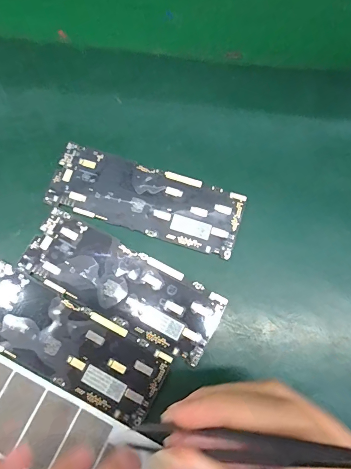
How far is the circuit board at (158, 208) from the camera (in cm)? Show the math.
Edge pixels: (56, 172), (238, 229)
Physical span: about 12.5 cm
Span in the image = sqrt((238 - 56)^2 + (229 - 172)^2) = 191 px
Focal length: about 340 px
Depth = focal length * physical span / span in the image = 340 * 12.5 / 191 = 22.3 cm
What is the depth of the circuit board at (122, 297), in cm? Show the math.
Edge pixels: (32, 239), (213, 334)
Physical span: about 12.5 cm
Span in the image = sqrt((213 - 32)^2 + (334 - 239)^2) = 204 px
Depth = focal length * physical span / span in the image = 340 * 12.5 / 204 = 20.8 cm
